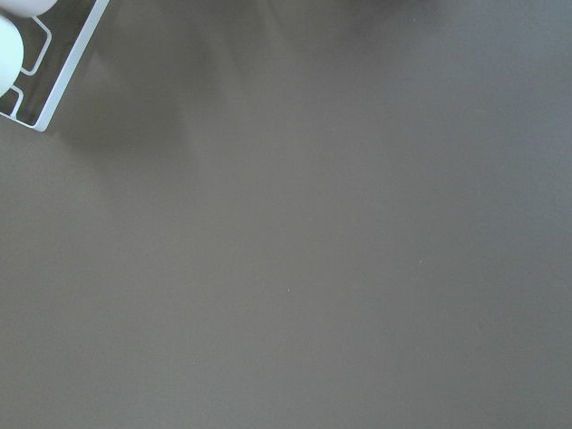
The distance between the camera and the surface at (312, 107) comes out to 0.37m.
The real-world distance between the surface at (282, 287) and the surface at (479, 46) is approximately 0.27m.
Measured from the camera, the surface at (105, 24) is 0.38m away.
